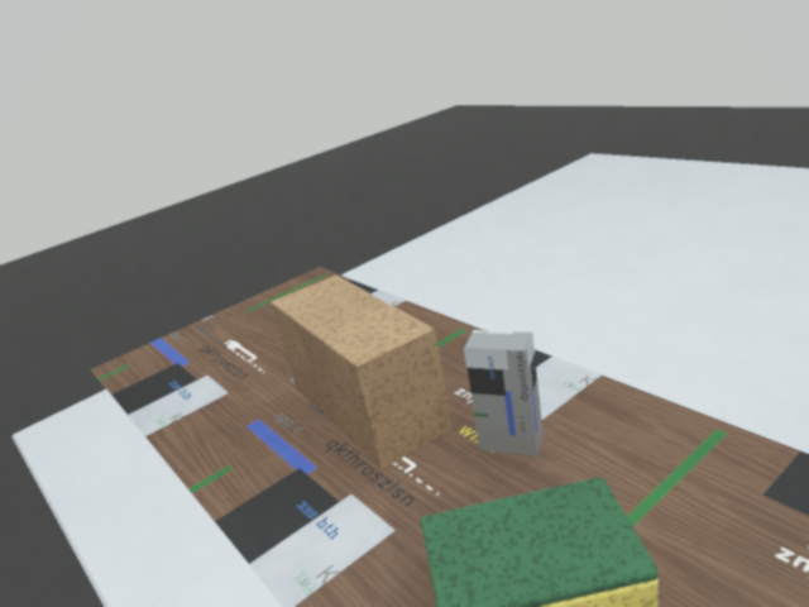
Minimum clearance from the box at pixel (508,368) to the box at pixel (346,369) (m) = 0.026
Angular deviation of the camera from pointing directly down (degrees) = 64
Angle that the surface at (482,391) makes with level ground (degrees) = 90
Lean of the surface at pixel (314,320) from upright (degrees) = 90
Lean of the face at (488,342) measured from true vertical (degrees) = 89
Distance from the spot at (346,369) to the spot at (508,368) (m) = 0.107
